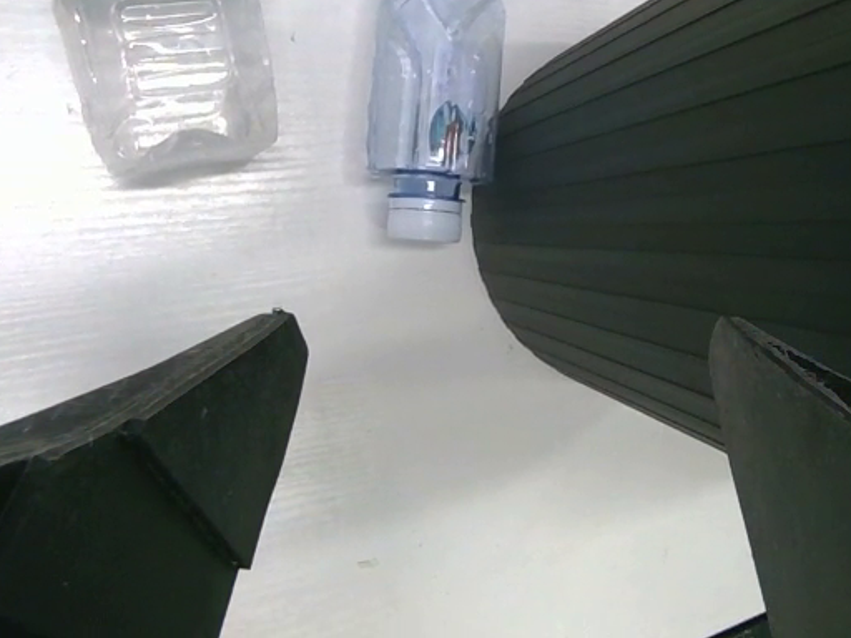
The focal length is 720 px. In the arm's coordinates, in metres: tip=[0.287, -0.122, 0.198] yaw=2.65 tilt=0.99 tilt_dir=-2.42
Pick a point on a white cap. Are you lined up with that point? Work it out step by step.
White cap: pixel (426, 220)
Spot straight below the gripper: (319, 292)
Gap right in the picture ≈ 0.037 m
Gap up in the picture ≈ 0.031 m
Picture right, in the arm's axes = (cos(yaw), sin(yaw)) = (cos(2.65), sin(2.65)) = (-0.882, 0.472)
Picture up, in the arm's axes = (-sin(yaw), cos(yaw)) = (-0.472, -0.882)
Move = gap right × picture right + gap up × picture up = 0.037 × (-0.882, 0.472) + 0.031 × (-0.472, -0.882) = (-0.047, -0.010) m
Goal = tip + move = (0.287, -0.122) + (-0.047, -0.010) = (0.240, -0.132) m
Distance to move = √((-0.047)² + (-0.010)²) = 0.048 m
Lined up (within 0.02 m)? 0.048 ≥ 0.02, so no
